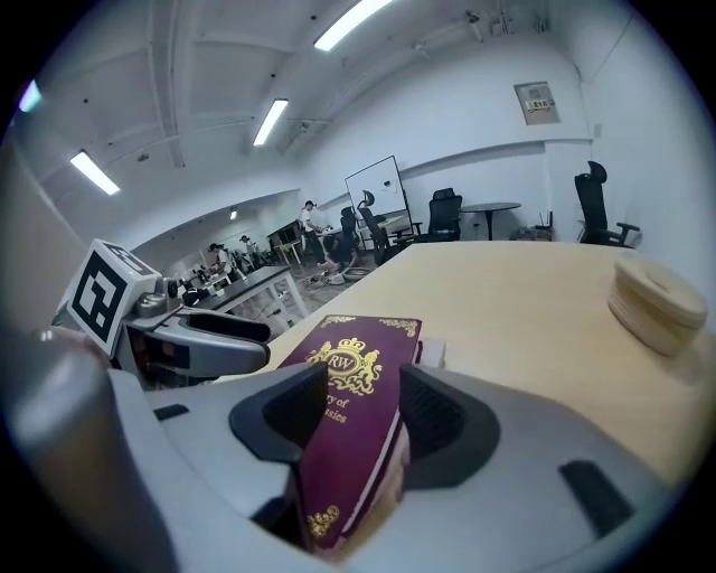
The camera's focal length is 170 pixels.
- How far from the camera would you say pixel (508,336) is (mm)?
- 211 mm
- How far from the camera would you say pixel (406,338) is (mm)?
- 181 mm
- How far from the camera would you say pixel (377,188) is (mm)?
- 2698 mm
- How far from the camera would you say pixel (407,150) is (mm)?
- 2185 mm
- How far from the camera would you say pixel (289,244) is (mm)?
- 5019 mm
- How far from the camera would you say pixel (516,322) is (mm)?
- 226 mm
